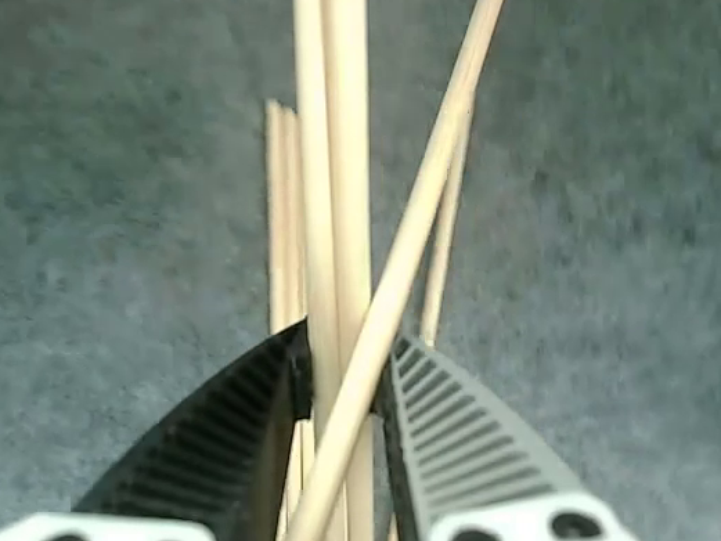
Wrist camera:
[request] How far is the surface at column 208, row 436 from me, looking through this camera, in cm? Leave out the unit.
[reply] 9.7
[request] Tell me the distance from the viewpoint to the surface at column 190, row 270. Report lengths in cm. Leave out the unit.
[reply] 23.5
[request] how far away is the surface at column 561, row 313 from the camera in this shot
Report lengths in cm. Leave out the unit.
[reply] 21.8
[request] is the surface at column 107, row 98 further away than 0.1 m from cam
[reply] Yes.
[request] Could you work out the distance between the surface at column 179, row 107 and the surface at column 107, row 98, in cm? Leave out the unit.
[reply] 2.9
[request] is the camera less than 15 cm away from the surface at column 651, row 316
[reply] No.
